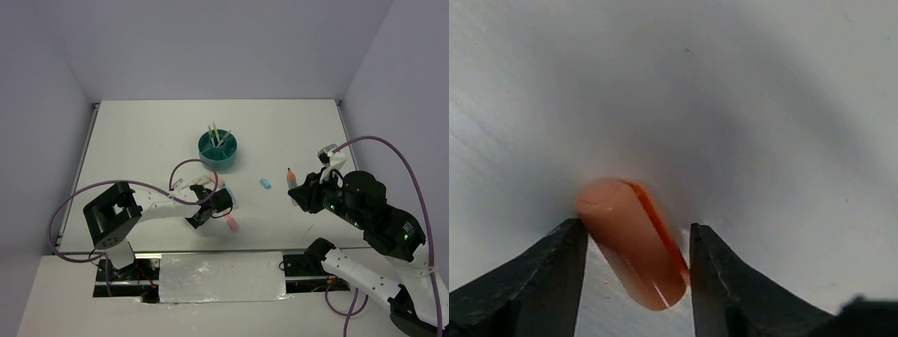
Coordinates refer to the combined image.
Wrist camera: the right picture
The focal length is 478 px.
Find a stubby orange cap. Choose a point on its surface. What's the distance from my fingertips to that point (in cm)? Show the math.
Where the fingertips would meet: pixel (633, 233), depth ≈ 14.9 cm
Stubby orange cap: pixel (632, 242), depth ≈ 13.7 cm
Ahead = object depth - fingertip depth = 13.7 - 14.9 = -1.2 cm
Right of the fingertips ≈ 0.0 cm
Down from the fingertips ≈ 0.1 cm
Straight-line distance = sqrt(ahead^2 + right^2 + down^2) = sqrt((-1.2)^2 + 0.0^2 + 0.1^2) = 1.2 cm
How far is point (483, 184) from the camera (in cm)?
14.2
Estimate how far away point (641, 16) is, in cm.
12.8
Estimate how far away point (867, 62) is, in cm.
14.0
